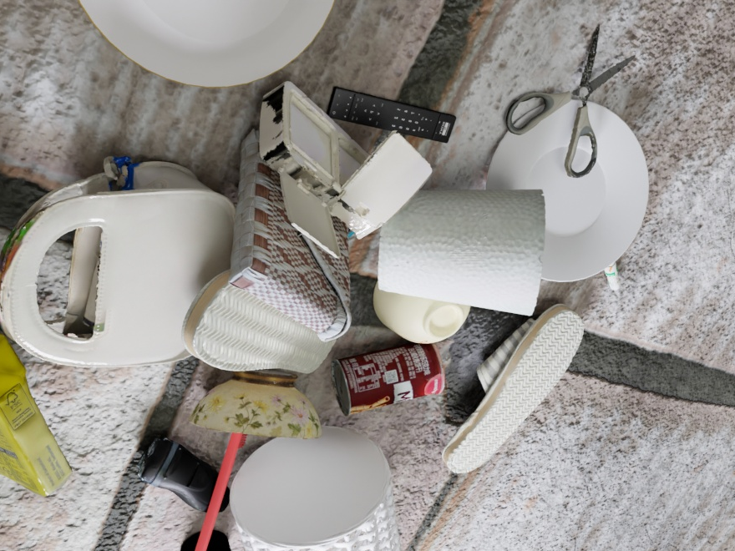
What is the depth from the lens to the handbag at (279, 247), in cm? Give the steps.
Edges: (252, 130), (332, 340)
Real size parallel to the image plane: about 20.8 cm
Size in pixels = sqrt((332 - 252)^2 + (340 - 130)^2) = 225 px
Focal length: about 770 px
Depth = focal length * real size / size in pixels = 770 * 20.8 / 225 = 71.2 cm
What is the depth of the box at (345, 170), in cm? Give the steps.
Edges: (264, 96), (388, 220)
Real size parallel to the image plane: about 15.7 cm
Size in pixels = sqrt((388 - 264)^2 + (220 - 96)^2) = 175 px
Depth = focal length * real size / size in pixels = 770 * 15.7 / 175 = 69.1 cm
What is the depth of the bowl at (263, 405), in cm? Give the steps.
Edges: (190, 418), (321, 424)
Real size parallel to the image plane: about 14.3 cm
Size in pixels = sqrt((321 - 190)^2 + (424 - 418)^2) = 131 px
Depth = focal length * real size / size in pixels = 770 * 14.3 / 131 = 84.1 cm
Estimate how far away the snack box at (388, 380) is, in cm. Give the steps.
Edges: (334, 387), (441, 363)
Real size parallel to the image plane: about 13.1 cm
Size in pixels = sqrt((441 - 334)^2 + (387 - 363)^2) = 110 px
Depth = focal length * real size / size in pixels = 770 * 13.1 / 110 = 91.7 cm
